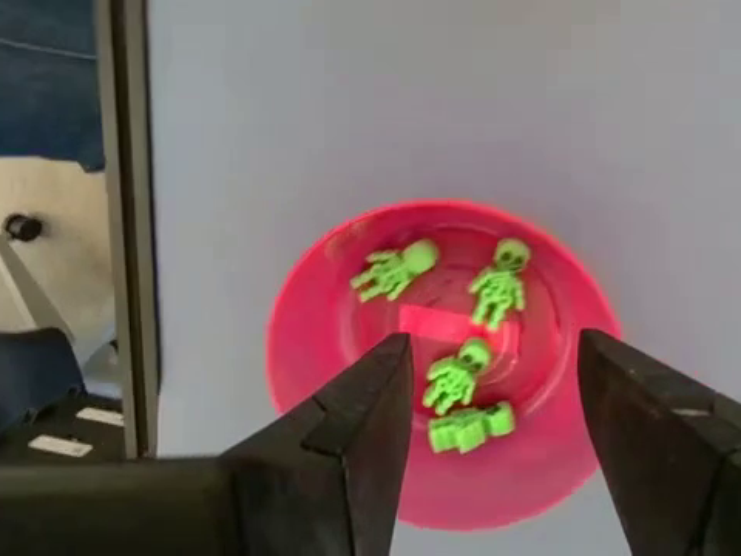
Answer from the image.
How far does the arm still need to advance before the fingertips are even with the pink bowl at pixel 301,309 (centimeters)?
6.6 cm

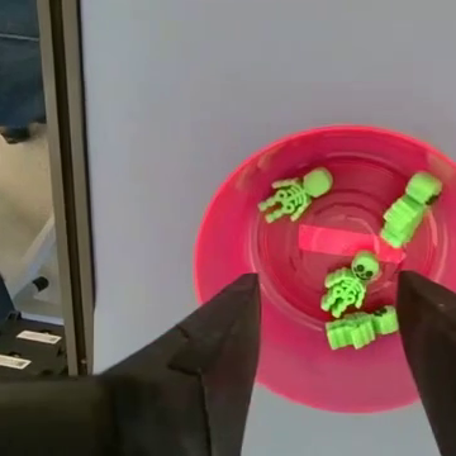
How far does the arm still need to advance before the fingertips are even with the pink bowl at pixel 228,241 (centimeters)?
7.2 cm

